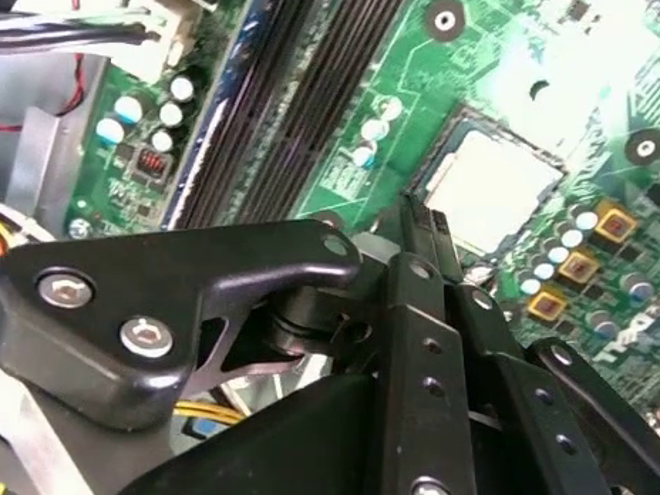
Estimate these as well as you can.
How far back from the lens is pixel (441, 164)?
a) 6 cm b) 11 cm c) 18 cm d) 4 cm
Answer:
c)
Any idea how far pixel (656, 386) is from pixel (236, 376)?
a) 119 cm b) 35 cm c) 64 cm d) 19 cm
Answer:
d)
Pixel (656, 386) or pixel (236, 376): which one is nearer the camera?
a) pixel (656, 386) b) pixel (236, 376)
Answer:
b)
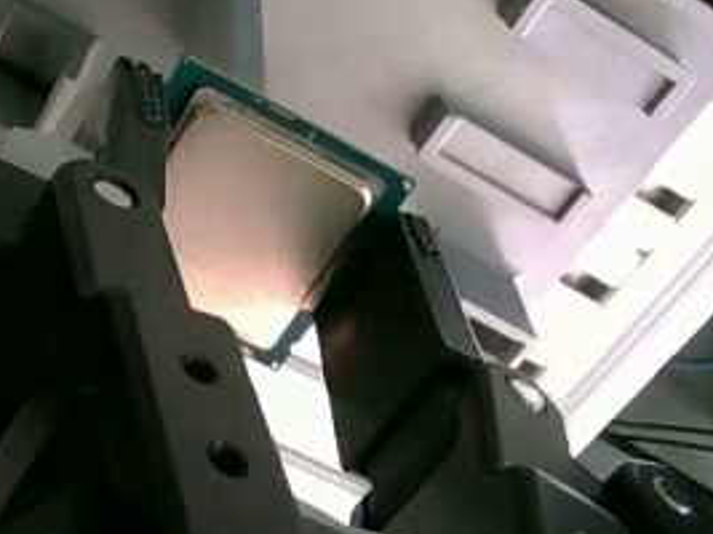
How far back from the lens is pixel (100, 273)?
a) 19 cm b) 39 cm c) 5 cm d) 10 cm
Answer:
d)
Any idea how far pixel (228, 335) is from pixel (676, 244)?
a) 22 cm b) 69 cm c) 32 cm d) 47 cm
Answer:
c)
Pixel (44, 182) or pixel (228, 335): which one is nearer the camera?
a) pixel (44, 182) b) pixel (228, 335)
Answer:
b)
